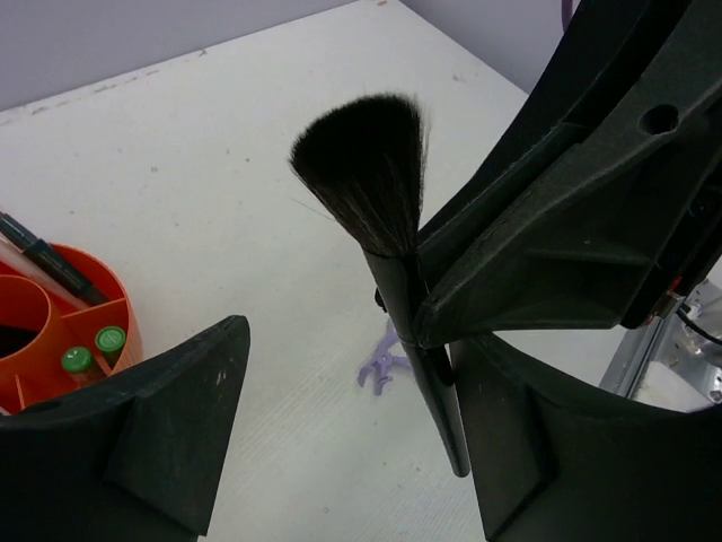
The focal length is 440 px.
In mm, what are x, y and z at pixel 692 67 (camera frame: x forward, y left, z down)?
(106, -80, -51)

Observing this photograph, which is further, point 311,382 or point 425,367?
point 311,382

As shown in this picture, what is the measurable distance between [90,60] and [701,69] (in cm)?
62.9

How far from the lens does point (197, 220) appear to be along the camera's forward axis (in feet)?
1.585

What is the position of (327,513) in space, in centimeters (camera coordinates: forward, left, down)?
(36.6, 3.0, 19.8)

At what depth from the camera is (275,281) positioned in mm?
469

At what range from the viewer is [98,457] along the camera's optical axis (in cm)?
6.7

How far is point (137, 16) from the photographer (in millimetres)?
535

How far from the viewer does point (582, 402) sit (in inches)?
2.94

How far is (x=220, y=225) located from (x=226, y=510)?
0.285m

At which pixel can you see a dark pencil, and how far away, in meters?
(45,258), 0.316 meters

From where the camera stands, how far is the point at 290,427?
0.395 meters

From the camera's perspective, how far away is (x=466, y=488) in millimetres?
407

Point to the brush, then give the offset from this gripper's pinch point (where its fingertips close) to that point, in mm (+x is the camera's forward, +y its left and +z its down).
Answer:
[370, 169], offset (-73, -7, -35)

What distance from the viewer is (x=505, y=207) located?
118 millimetres

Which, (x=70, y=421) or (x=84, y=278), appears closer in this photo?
(x=70, y=421)

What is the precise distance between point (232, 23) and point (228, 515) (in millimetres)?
647

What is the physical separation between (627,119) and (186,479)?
0.454 ft

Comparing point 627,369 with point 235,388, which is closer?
point 235,388
